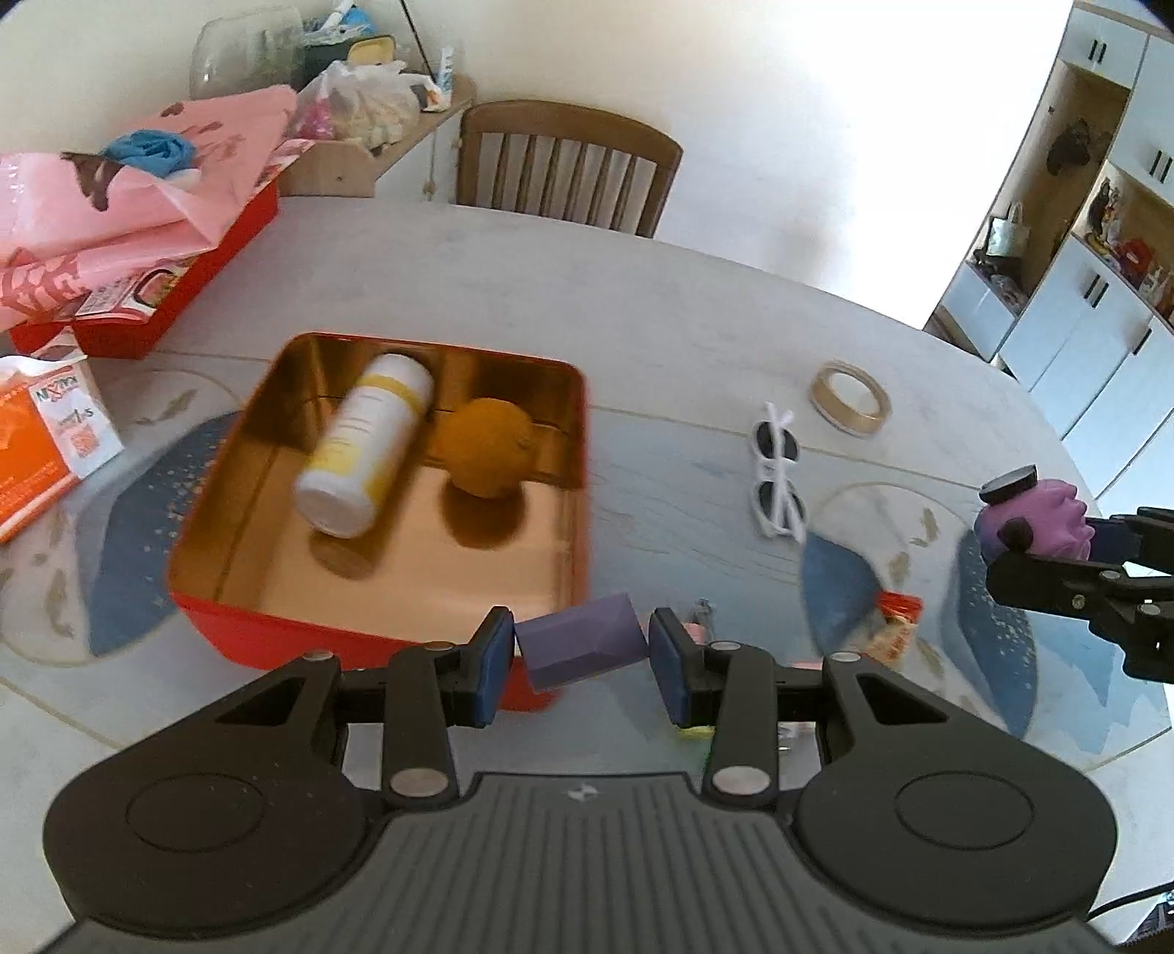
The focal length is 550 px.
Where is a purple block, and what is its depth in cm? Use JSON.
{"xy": [584, 650], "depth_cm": 12.4}
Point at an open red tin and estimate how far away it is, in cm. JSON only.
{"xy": [221, 617], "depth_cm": 18.7}
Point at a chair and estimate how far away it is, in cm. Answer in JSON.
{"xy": [566, 173], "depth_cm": 104.8}
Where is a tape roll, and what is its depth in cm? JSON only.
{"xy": [850, 401], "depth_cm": 46.5}
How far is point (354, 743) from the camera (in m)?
0.220
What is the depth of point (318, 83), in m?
0.480
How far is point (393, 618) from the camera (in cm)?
26.6
